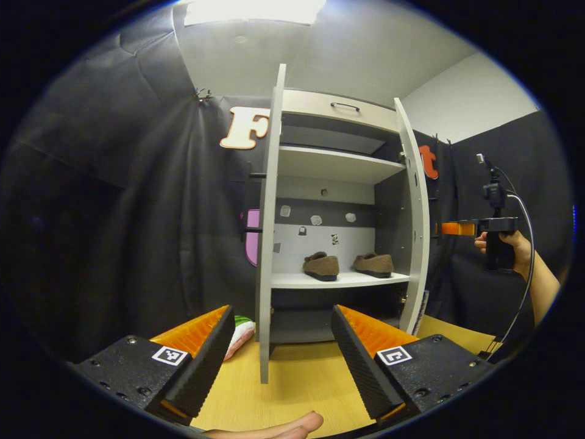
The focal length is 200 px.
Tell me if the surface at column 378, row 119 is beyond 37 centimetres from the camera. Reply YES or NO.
YES
